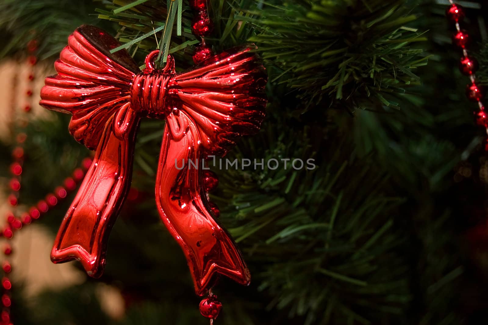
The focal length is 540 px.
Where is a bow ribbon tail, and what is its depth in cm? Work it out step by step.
Location: (194, 207)
Edge pixels: (167, 118), (213, 283)
Apparent size = √((213 − 167)² + (283 − 118)²) = 171 px
Physical size ≈ 6.2 cm
Depth = focal length × physical size / apparent size = 540 × 6.2 / 171 = 19.6 cm
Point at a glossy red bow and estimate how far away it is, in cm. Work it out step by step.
Location: (185, 139)
Edge pixels: (107, 33), (199, 293)
Apparent size = √((199 − 107)² + (293 − 33)²) = 276 px
Physical size ≈ 10.1 cm
Depth = focal length × physical size / apparent size = 540 × 10.1 / 276 = 19.8 cm
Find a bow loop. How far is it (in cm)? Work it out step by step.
Location: (89, 83)
Edge pixels: (79, 141), (99, 29)
Apparent size = √((99 − 79)² + (141 − 29)²) = 114 px
Physical size ≈ 4.4 cm
Depth = focal length × physical size / apparent size = 540 × 4.4 / 114 = 20.8 cm
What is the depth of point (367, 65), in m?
0.186
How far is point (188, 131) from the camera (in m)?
0.198
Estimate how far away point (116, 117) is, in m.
0.208
